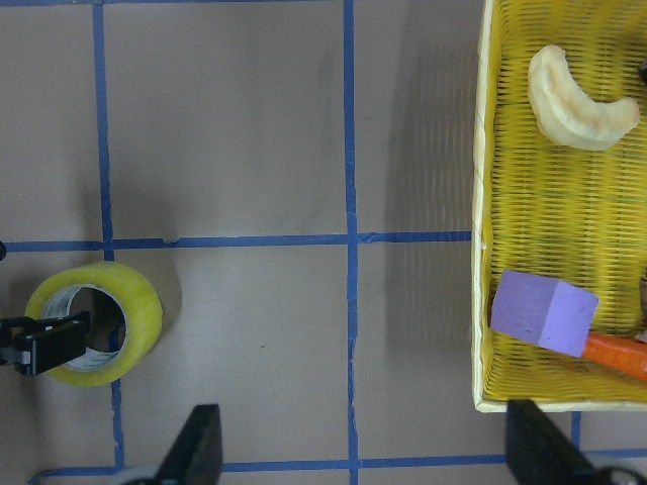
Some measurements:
<question>The gripper tips — how far from the tape @ (97, 368) in inches?</question>
<answer>14.3 inches</answer>
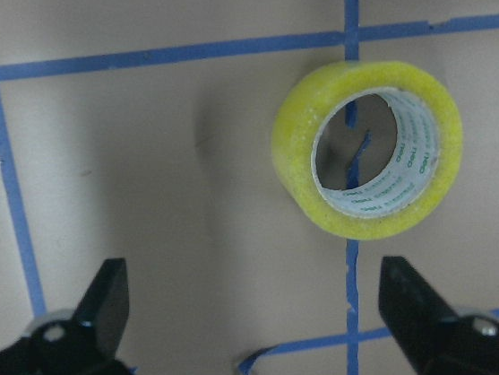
<question>The gripper tips — how far from the tape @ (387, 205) in inches?</question>
<answer>5.9 inches</answer>
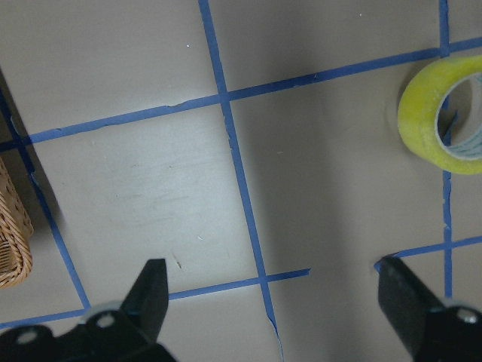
<question>The gripper tips — how far from the tape in inches?</question>
<answer>10.8 inches</answer>
